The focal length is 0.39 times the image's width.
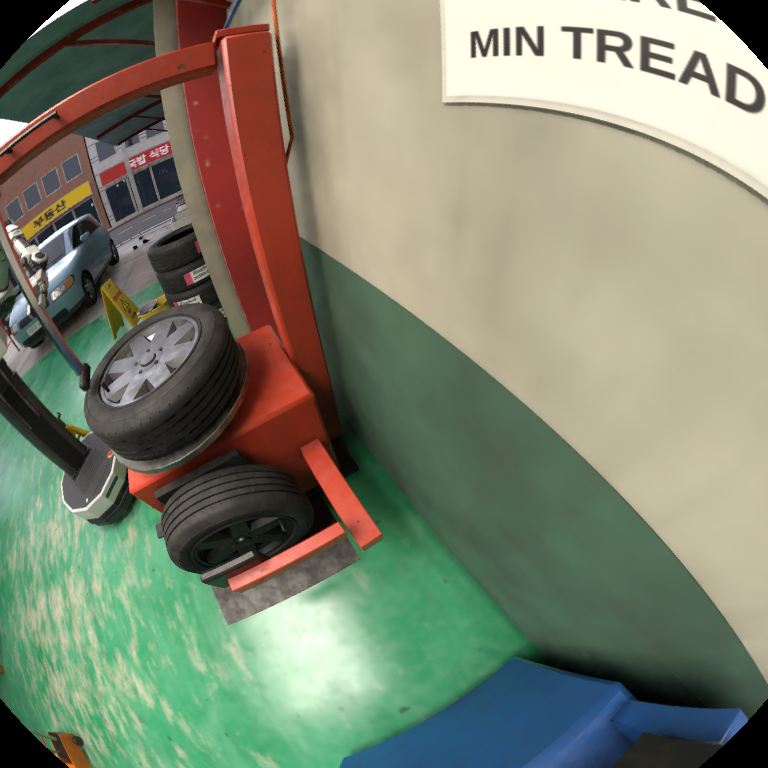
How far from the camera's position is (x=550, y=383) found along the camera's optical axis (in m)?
0.35

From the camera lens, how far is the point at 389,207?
1.521ft

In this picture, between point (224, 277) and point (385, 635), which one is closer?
point (385, 635)

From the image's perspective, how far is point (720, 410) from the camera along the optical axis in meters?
0.15

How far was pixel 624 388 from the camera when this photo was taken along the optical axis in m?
0.26

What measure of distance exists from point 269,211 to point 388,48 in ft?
1.66

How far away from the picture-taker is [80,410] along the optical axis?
1.65m

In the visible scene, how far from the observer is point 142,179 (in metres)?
10.18

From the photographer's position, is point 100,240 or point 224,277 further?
point 100,240

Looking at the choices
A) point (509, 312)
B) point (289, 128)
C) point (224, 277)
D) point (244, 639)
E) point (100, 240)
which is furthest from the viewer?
point (100, 240)

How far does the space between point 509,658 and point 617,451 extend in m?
1.11

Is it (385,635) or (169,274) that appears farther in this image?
(169,274)

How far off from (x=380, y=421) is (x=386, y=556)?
577mm

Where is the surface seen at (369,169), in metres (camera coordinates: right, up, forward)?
(-0.026, 0.391, 0.448)

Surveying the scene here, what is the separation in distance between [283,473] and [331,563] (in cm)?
47.4

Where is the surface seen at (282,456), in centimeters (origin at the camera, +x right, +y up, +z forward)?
(-36.1, -25.8, 100.2)

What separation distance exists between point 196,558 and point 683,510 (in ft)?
3.99

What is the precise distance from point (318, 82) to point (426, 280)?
524 mm

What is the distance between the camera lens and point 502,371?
1.406 feet

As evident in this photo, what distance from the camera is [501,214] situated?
296mm

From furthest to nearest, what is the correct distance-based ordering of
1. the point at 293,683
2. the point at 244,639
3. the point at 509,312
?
the point at 244,639 > the point at 293,683 > the point at 509,312

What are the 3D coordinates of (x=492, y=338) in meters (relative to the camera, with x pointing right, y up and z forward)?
(0.159, 0.067, 0.416)

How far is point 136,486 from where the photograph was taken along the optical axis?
67.6 cm
